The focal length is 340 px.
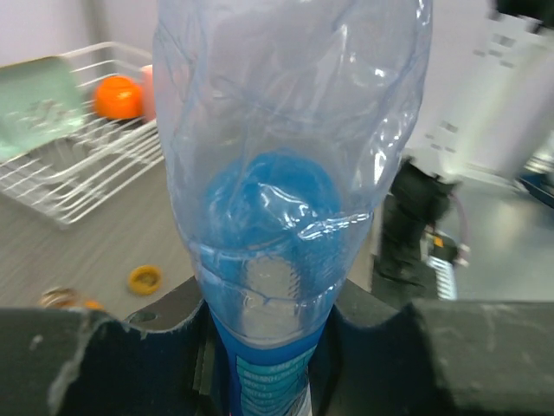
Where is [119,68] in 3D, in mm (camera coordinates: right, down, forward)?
(-411, -364, 871)

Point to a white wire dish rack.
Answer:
(78, 173)

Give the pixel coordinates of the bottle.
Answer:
(286, 173)

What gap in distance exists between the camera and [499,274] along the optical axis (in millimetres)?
552

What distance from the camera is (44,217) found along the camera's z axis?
508 millimetres

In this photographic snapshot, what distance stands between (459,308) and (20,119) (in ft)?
2.36

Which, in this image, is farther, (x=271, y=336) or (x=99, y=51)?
(x=99, y=51)

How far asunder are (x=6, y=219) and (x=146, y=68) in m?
0.35

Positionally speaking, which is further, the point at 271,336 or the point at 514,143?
the point at 514,143

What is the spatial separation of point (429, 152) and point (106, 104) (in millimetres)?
612

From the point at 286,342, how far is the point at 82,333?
55 mm

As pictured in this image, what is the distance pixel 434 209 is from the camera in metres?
0.47

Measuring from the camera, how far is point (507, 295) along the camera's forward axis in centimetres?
52.1

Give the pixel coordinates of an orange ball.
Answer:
[117,95]

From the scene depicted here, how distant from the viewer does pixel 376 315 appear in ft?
0.25

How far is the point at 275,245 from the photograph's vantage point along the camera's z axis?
0.08 meters

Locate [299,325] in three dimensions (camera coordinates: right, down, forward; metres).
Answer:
(0.005, 0.027, 0.080)

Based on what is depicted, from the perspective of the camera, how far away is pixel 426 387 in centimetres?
3.4

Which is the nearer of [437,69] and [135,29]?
[437,69]

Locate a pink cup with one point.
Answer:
(149,87)

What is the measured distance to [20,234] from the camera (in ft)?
1.58
